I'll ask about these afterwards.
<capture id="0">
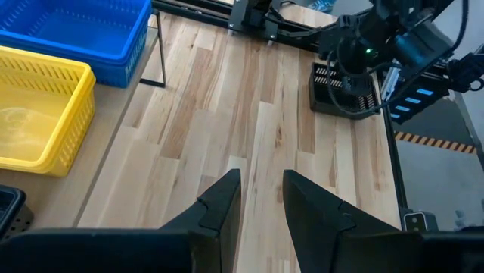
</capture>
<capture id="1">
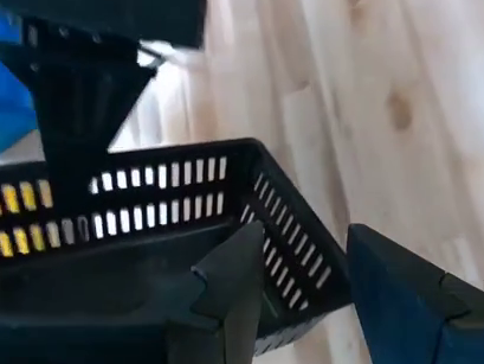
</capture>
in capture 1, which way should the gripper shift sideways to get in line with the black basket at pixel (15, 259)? left
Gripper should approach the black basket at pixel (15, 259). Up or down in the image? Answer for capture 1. down
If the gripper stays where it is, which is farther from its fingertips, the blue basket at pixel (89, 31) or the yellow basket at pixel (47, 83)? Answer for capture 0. the blue basket
